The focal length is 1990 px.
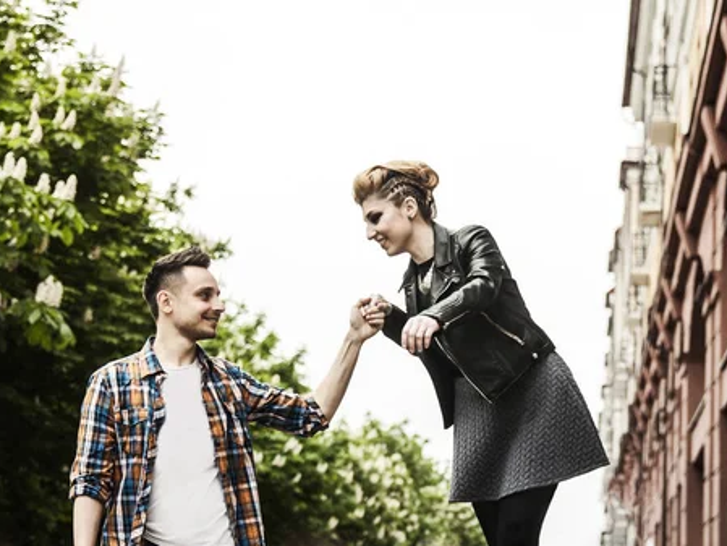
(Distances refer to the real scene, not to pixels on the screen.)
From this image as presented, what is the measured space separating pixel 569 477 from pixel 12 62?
20.7 metres

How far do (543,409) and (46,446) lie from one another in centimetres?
1852

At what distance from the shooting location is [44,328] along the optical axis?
64.1 ft

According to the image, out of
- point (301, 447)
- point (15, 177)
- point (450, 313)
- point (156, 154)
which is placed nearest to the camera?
point (450, 313)

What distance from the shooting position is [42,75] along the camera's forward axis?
27560 mm

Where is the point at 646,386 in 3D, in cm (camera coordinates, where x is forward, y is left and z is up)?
(4111, -586, -234)

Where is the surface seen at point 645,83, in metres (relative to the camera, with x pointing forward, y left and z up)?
(49.61, -7.03, 4.73)

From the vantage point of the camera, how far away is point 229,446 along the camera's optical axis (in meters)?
6.95

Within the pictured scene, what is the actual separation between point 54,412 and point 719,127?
373 inches

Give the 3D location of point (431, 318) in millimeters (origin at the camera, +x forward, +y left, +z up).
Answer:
(6347, -217, -145)

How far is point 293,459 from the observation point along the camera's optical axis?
1788 inches

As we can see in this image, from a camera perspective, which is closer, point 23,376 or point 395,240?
point 395,240

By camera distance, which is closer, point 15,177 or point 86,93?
point 15,177

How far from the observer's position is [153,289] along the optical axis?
713 centimetres

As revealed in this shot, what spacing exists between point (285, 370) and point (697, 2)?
23.5 metres

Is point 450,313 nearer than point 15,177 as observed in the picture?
Yes

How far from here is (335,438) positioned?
193 feet

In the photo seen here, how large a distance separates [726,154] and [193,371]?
14355 millimetres

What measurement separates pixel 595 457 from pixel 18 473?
18.4m

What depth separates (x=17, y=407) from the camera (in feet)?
78.3

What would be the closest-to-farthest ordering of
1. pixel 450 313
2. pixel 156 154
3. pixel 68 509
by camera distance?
pixel 450 313, pixel 68 509, pixel 156 154

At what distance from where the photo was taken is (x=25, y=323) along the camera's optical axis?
65.0 feet

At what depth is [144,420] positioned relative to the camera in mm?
6912
